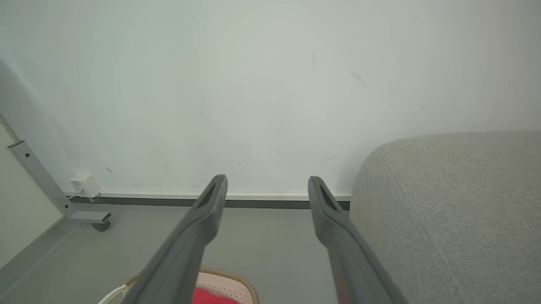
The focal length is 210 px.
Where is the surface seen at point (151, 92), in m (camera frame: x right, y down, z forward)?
(-0.351, -0.223, 0.599)

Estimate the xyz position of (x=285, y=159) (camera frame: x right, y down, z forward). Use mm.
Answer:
(47, -28, 657)

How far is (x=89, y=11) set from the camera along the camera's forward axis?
49.8 cm

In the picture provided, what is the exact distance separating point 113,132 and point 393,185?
0.847 metres

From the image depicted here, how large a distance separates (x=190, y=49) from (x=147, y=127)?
0.994ft

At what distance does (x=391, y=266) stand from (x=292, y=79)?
1.474ft

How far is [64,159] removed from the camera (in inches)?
32.23

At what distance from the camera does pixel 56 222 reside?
71.7 centimetres

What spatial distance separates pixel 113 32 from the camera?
52.1 centimetres

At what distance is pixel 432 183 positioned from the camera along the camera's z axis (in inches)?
11.55

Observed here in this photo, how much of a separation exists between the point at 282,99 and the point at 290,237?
0.422 m

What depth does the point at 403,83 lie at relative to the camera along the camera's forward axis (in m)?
0.486

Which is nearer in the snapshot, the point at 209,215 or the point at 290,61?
the point at 209,215

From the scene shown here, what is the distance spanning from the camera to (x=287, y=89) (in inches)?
21.15

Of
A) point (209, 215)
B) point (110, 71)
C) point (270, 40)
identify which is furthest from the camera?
point (110, 71)

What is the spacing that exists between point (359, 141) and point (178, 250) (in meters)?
0.598

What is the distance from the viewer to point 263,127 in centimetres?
60.6

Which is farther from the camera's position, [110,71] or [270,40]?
[110,71]

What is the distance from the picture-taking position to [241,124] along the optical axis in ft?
2.006

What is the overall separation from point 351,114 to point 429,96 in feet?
0.608

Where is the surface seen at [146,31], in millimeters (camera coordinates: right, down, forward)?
(-317, -350, 508)

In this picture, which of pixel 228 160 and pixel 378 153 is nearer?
pixel 378 153

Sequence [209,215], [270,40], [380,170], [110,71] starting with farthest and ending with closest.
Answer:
[110,71]
[270,40]
[380,170]
[209,215]
